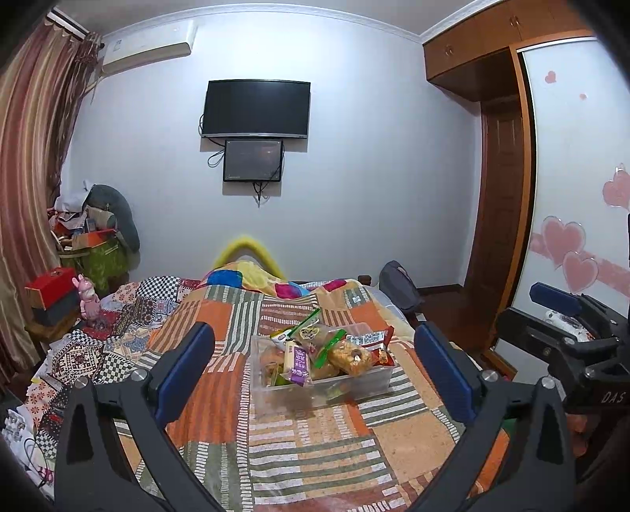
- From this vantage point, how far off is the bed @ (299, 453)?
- 268 millimeters
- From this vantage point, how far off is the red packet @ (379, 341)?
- 404 millimeters
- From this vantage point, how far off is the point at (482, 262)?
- 1897 millimeters
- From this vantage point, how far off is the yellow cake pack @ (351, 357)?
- 362 millimeters
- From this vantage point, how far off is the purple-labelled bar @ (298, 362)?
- 361 millimeters
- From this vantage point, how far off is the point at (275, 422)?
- 332 millimeters
